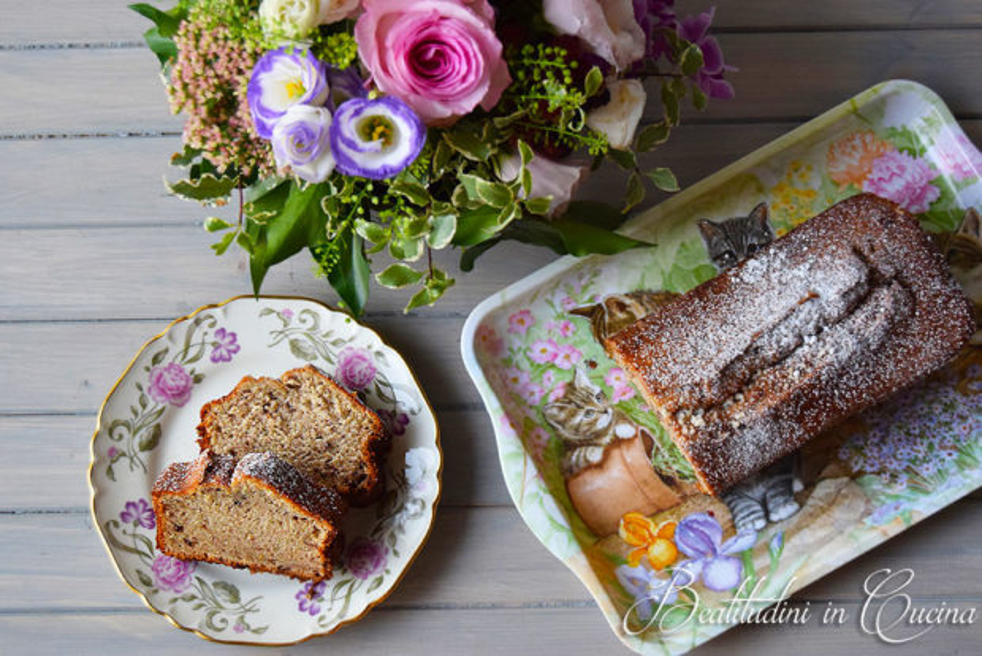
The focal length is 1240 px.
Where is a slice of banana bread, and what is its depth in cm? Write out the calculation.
Location: (247, 515)
Opposite edges: (152, 495), (341, 536)
Size in the image = √((341 − 152)² + (536 − 495)²) = 193 px
Actual size ≈ 11.9 cm
Distance = focal length × actual size ÷ size in the image = 1240 × 11.9 ÷ 193 = 76.5 cm
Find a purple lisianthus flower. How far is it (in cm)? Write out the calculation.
Location: (376, 137)
Opposite edges: (331, 143), (425, 130)
Size in the image = √((425 − 331)² + (143 − 130)²) = 95 px
Actual size ≈ 4.3 cm
Distance = focal length × actual size ÷ size in the image = 1240 × 4.3 ÷ 95 = 56.1 cm
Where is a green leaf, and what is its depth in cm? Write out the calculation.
Location: (287, 227)
Opposite edges: (254, 287), (315, 184)
Size in the image = √((315 − 254)² + (287 − 184)²) = 120 px
Actual size ≈ 6.2 cm
Distance = focal length × actual size ÷ size in the image = 1240 × 6.2 ÷ 120 = 64.1 cm
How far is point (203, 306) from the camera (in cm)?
80.8
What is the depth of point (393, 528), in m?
0.781
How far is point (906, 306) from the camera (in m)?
0.715
